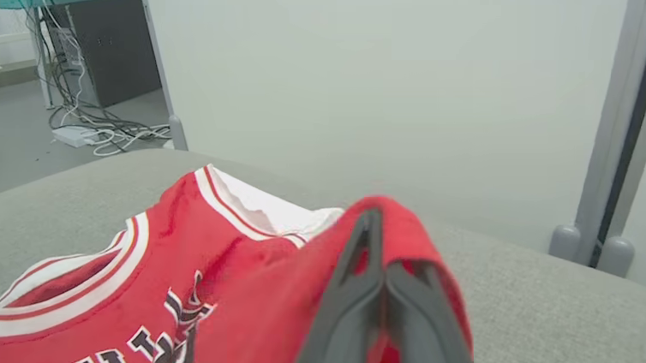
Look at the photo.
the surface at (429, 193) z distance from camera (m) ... 0.696
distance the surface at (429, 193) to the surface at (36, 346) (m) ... 0.561
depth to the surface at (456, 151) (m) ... 0.631
